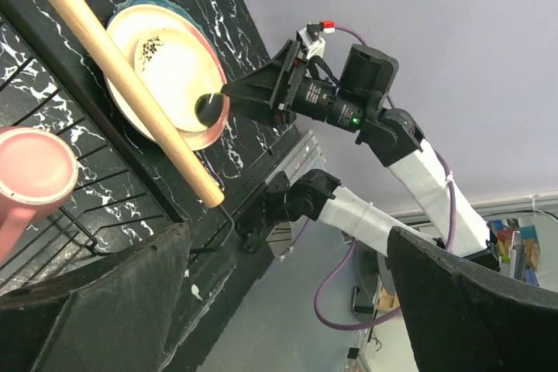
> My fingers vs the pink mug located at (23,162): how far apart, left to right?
That's 7.5 inches to the left.
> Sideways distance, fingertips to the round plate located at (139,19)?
Best guess: 8.0 inches to the left.
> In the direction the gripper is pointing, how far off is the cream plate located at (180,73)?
Something like 14.4 inches.
